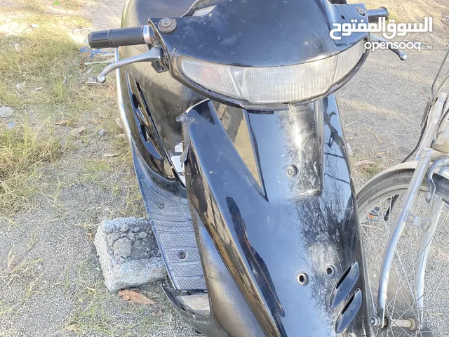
From where this photo was taken, how far away is the ribbed rubber floor mat at (175, 239)?
=> ~146.0 centimetres
What's the camera's distance to the brake lever at (130, 60)?
=> ~109.6 centimetres
What is the maximum extent of the headlight lens at (273, 78)?
=> ~30.5 centimetres
